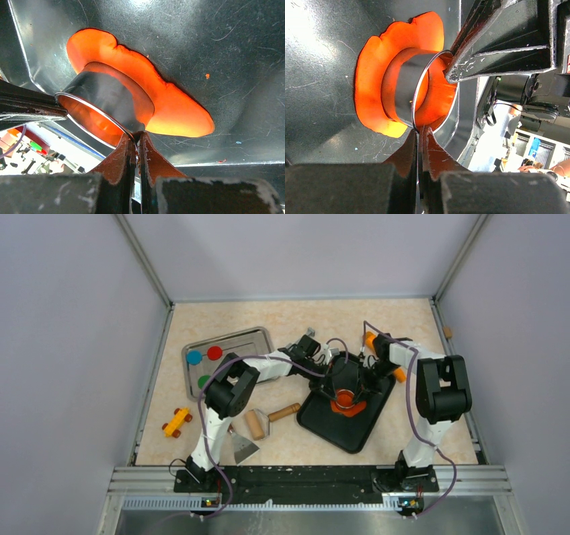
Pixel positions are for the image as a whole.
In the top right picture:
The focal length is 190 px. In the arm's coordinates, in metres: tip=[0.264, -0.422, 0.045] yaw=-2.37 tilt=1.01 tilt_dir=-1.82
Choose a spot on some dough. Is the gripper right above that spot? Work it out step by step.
Dough: at (371, 84)
Going straight down, the gripper lands at: (392, 121)
Gap right in the picture ≈ -0.019 m
Gap up in the picture ≈ 0.038 m
Picture right, in the arm's axes = (cos(yaw), sin(yaw)) = (cos(-2.37), sin(-2.37)) = (-0.717, -0.697)
Picture up, in the arm's axes = (-sin(yaw), cos(yaw)) = (0.697, -0.717)
Move = gap right × picture right + gap up × picture up = -0.019 × (-0.717, -0.697) + 0.038 × (0.697, -0.717) = (0.040, -0.014) m
Goal = tip + move = (0.264, -0.422) + (0.040, -0.014) = (0.304, -0.436) m
Distance to move = √(0.040² + (-0.014)²) = 0.042 m
Lined up (within 0.02 m)? 0.042 ≥ 0.02, so no
